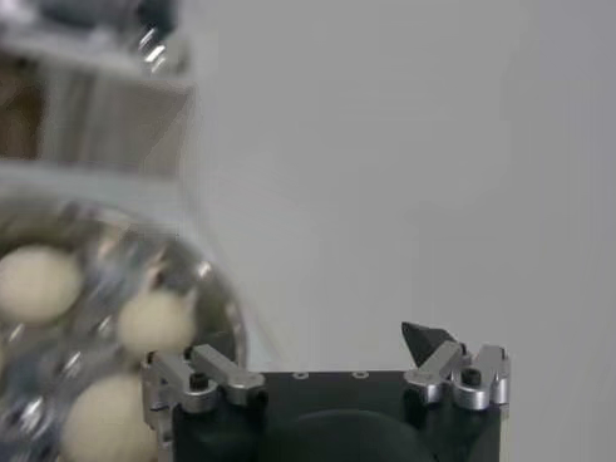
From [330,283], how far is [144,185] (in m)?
0.551

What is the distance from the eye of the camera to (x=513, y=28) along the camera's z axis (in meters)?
0.396

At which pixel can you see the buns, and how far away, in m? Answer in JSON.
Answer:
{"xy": [29, 283], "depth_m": 0.368}

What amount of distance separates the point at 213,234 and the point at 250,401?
70.3 centimetres

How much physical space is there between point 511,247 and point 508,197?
0.048 meters

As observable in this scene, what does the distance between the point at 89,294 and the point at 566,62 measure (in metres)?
0.510

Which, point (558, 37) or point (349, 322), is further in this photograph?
point (349, 322)

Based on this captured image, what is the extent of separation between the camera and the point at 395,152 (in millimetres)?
500

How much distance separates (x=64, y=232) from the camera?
0.431 metres

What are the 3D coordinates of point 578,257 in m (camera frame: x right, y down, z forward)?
(0.233, 0.023, 0.356)

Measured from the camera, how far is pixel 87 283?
17.37 inches

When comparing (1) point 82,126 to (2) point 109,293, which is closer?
(2) point 109,293

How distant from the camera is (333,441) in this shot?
12.5 cm

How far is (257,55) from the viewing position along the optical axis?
73.9cm

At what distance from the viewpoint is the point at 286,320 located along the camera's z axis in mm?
654

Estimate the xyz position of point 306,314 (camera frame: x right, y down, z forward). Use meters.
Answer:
(-0.002, 0.126, 0.621)

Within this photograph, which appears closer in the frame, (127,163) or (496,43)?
(496,43)

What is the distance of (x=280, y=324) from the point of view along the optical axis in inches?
26.15
